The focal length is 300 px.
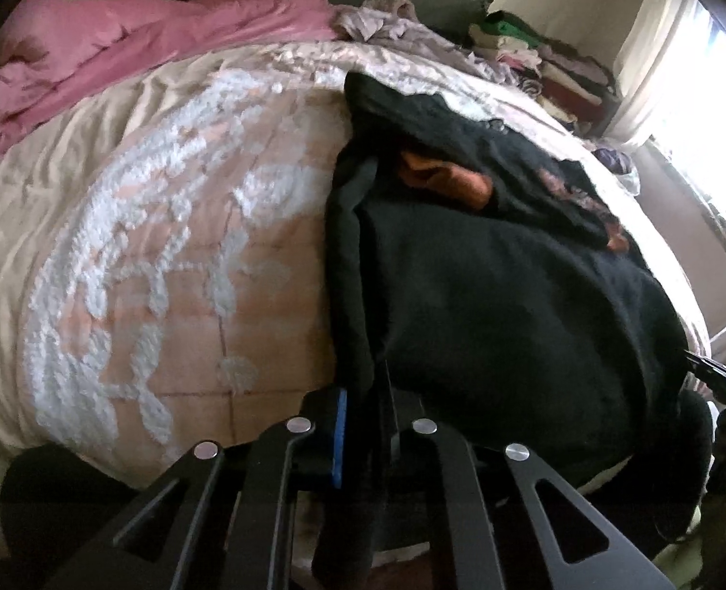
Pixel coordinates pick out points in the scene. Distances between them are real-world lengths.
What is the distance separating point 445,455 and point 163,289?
139mm

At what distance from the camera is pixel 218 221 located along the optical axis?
0.151 metres

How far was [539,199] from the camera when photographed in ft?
0.719

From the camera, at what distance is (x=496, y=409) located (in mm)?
127

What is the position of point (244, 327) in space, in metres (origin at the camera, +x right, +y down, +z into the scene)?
(-0.054, 0.015, 0.128)

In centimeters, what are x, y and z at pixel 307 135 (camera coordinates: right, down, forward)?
(-4.9, -14.1, 23.3)

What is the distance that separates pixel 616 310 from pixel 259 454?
260mm

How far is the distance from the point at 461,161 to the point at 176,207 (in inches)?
8.03

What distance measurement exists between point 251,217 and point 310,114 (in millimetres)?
172

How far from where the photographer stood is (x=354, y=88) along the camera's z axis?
255mm

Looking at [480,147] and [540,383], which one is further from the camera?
[480,147]

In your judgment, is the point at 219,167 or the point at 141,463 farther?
the point at 219,167

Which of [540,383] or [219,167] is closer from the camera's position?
[540,383]

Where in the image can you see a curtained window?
(690, 70)

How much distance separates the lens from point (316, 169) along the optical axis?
0.203m

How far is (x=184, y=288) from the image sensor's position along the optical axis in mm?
127

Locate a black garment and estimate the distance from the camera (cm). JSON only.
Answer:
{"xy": [506, 298], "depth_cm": 16.0}

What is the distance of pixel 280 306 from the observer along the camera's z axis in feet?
0.450

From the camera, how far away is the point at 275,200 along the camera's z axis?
0.170 meters
